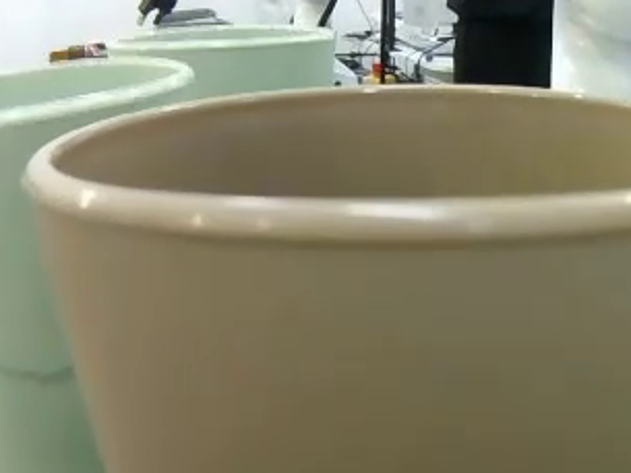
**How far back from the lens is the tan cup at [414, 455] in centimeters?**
5.5 cm.

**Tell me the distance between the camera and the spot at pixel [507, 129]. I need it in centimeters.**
11.1 cm.

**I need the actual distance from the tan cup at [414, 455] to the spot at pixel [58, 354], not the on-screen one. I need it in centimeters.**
11.1 cm.

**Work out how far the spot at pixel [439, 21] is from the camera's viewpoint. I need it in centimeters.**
221.2 cm.

